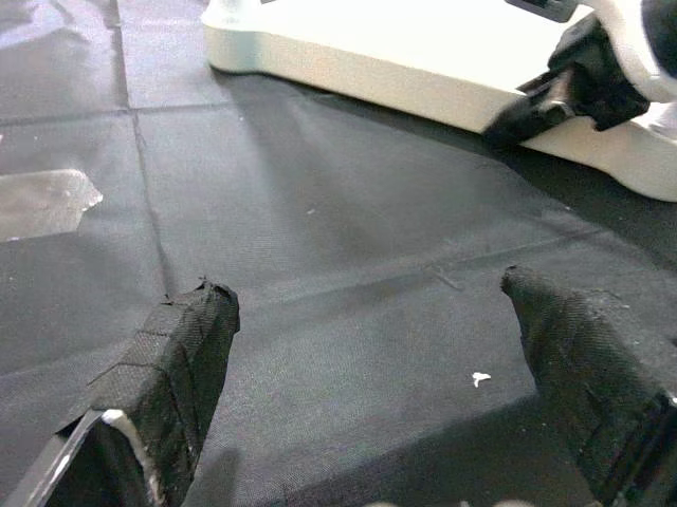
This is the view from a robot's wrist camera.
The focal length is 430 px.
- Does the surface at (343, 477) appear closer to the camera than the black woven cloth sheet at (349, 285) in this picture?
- Yep
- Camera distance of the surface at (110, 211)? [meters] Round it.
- It's roughly 0.20 meters from the lens.
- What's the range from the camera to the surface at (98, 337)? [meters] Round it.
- Estimated at 0.15 meters.
